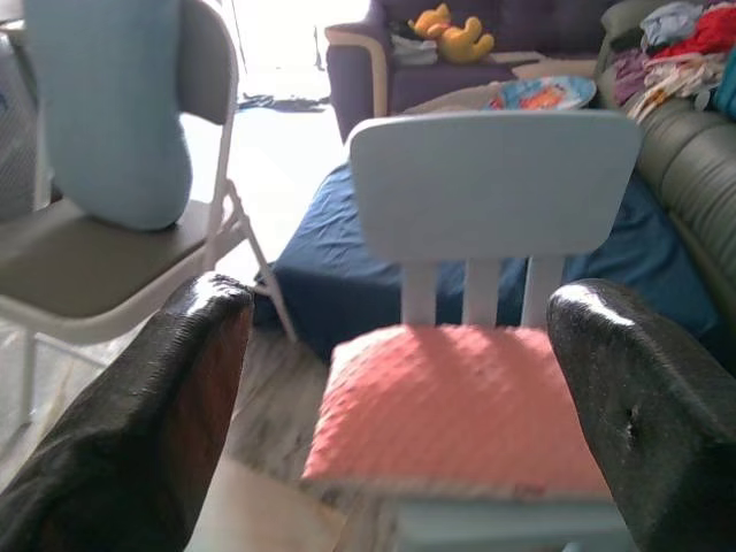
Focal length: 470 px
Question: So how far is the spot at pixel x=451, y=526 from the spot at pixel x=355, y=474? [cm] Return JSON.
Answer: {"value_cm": 12.0}

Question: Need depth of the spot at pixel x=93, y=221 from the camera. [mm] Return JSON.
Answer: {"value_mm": 845}

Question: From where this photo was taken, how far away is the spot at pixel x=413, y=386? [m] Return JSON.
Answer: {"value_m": 0.575}

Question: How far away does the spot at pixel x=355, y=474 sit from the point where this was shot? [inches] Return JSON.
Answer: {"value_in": 20.6}

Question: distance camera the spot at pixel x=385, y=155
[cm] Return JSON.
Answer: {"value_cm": 56.8}

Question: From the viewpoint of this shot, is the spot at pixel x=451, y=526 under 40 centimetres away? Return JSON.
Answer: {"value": false}

